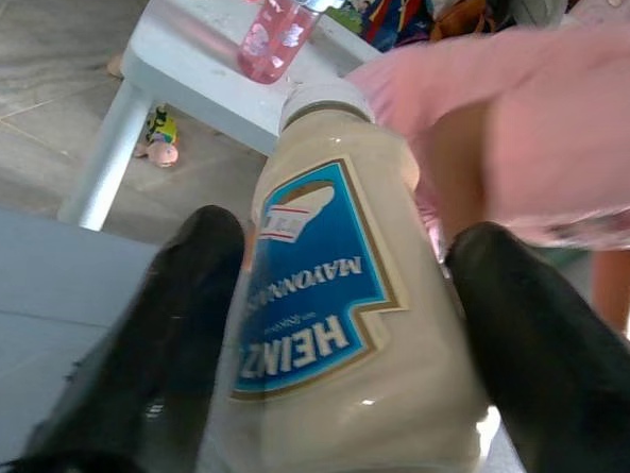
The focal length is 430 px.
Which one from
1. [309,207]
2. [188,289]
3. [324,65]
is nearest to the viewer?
[188,289]

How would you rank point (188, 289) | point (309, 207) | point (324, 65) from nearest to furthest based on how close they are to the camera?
point (188, 289)
point (309, 207)
point (324, 65)

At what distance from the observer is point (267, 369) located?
7.5 cm

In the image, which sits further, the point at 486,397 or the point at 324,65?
the point at 324,65

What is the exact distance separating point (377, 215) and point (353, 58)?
2.757ft

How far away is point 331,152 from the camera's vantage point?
10.7cm

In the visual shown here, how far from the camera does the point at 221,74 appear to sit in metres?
0.590

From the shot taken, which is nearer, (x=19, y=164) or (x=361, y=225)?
(x=361, y=225)

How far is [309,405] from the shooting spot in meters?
0.068

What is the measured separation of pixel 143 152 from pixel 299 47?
0.527 metres

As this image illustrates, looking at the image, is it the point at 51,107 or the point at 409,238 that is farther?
the point at 51,107

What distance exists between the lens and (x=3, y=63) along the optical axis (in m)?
0.918

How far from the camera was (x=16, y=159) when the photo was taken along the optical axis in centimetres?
84.6

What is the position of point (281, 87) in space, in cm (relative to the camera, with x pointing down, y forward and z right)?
(-22.6, 65.4, -5.2)

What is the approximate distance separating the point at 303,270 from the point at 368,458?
34mm

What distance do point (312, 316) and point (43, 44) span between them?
1202mm

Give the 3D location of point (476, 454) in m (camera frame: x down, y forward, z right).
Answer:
(0.035, 0.070, 0.026)

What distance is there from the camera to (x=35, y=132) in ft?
2.917

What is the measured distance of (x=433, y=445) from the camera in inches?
2.63

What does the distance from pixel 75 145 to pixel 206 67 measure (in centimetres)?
50.4

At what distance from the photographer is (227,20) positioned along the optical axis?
0.660 m

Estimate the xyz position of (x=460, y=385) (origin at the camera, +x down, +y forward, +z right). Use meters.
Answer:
(0.024, 0.071, 0.024)
